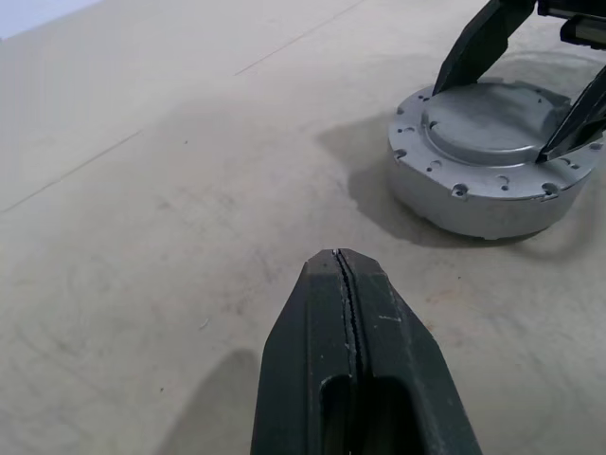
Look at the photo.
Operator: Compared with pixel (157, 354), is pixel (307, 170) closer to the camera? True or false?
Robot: False
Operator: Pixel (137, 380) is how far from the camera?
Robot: 15.2 cm
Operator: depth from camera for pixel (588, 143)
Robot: 15.3 cm
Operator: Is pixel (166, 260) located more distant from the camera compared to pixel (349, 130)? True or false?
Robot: False
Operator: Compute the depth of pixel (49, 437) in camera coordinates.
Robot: 14.2 cm
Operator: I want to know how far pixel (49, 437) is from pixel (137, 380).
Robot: 3.7 cm
